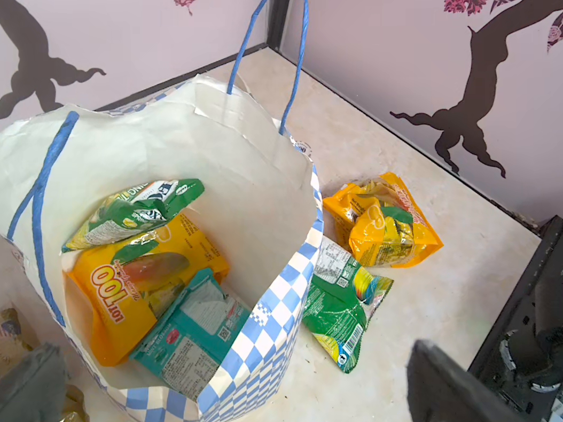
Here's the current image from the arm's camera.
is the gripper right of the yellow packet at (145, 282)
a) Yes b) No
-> a)
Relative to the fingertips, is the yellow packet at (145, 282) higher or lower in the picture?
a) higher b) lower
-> a)
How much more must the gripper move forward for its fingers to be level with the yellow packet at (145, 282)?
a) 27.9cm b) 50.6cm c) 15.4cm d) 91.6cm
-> a)
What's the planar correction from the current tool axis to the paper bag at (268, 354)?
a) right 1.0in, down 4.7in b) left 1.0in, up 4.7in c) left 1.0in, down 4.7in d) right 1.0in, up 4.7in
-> a)
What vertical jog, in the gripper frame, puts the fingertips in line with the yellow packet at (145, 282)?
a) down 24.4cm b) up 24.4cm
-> a)
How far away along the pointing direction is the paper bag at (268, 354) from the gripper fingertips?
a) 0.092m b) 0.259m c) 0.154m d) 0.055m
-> a)
